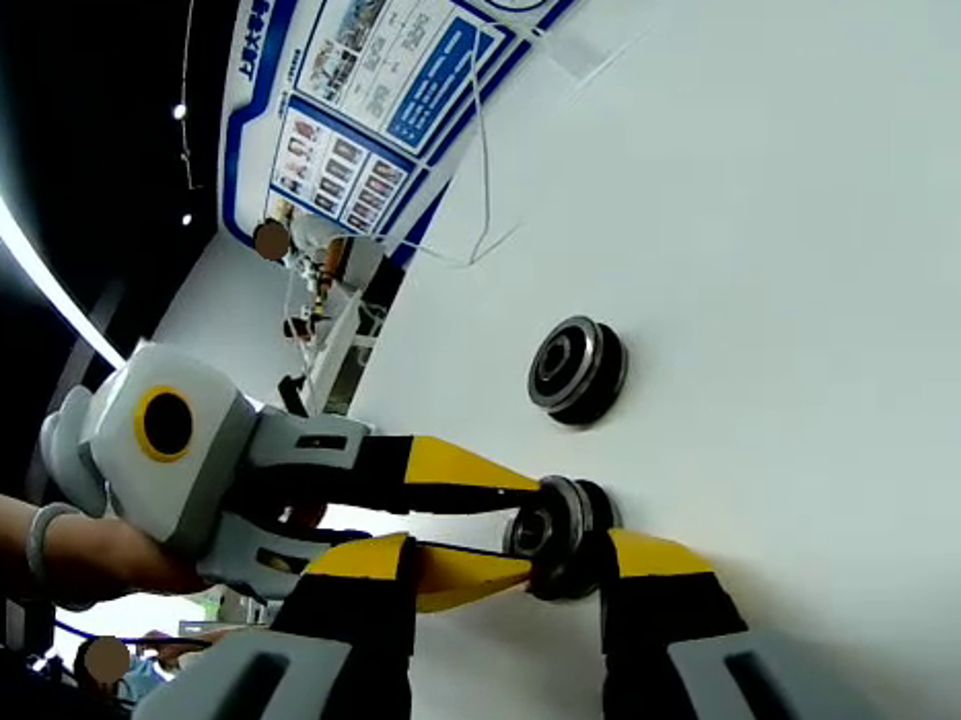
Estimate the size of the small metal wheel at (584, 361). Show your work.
Real size ≈ 3.9 cm
Opposite edges: (550, 414), (607, 328)
Size in the image = √((607 − 550)² + (414 − 328)²) = 103 px
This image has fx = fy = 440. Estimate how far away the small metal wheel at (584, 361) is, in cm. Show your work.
Distance from the camera = focal length × real size ÷ size in the image = 440 × 3.9 ÷ 103 = 16.7 cm
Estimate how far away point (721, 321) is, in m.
0.135
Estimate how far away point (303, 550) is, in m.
0.125
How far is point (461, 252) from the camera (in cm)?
51.1
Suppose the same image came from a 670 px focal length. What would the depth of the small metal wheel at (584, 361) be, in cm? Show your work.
Distance from the camera = focal length × real size ÷ size in the image = 670 × 3.9 ÷ 103 = 25.4 cm
